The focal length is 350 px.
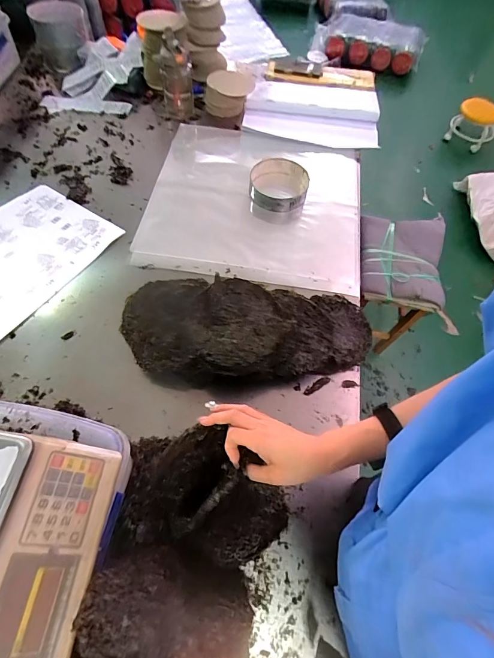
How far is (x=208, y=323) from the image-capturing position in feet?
2.380

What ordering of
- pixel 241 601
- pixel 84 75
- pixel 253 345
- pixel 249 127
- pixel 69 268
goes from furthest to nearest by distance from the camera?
pixel 84 75 → pixel 249 127 → pixel 69 268 → pixel 253 345 → pixel 241 601

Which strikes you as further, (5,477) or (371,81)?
(371,81)

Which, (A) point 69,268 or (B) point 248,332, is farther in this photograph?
(A) point 69,268

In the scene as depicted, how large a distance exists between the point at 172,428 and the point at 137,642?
1.291 ft

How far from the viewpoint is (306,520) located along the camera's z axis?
65.8 cm

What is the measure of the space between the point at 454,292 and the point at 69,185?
5.564ft

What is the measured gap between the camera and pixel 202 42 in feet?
4.455

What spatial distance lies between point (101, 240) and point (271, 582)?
907 millimetres

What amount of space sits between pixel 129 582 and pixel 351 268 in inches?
32.98

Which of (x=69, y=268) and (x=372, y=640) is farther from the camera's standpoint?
(x=69, y=268)

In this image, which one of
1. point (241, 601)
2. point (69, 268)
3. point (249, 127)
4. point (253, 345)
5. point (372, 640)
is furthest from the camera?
point (249, 127)

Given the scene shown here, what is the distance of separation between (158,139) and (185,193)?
0.918 ft

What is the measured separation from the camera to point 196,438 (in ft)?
1.694

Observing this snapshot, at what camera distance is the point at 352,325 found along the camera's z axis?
0.847 metres

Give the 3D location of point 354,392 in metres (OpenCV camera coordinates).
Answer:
(0.244, 0.144, 0.798)

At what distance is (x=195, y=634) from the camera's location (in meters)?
0.371

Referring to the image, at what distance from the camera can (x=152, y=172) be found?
1.130 meters

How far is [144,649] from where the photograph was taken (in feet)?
1.138

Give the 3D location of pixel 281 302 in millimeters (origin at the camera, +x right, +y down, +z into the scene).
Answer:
(80, -61, 813)

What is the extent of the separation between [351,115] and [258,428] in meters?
1.221

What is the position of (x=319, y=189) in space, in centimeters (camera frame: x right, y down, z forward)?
(26.9, -51.5, 129.3)

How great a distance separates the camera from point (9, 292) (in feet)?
2.884
